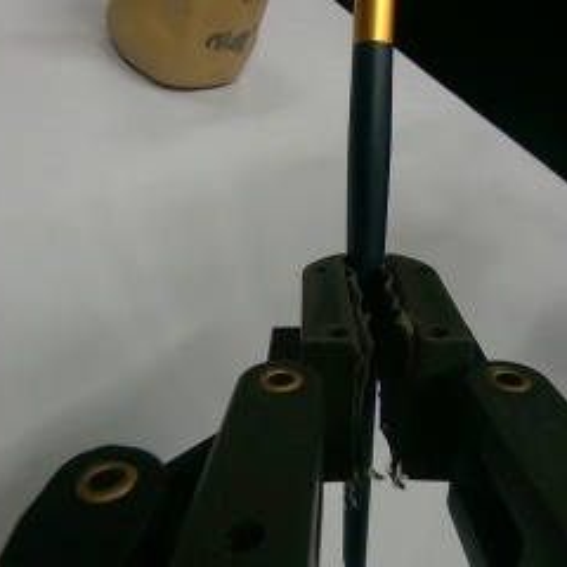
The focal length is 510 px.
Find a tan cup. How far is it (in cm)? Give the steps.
Position in the image: (183, 41)
Endpoints: (112, 44), (253, 44)
Apparent size = 253 - 112 = 141 px
Actual size ≈ 7.9 cm
Distance = focal length * actual size / apparent size = 510 * 7.9 / 141 = 28.6 cm
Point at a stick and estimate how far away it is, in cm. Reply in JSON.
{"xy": [367, 152], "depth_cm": 8.6}
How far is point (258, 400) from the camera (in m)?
0.065
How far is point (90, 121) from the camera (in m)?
0.242
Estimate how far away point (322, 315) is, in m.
0.079
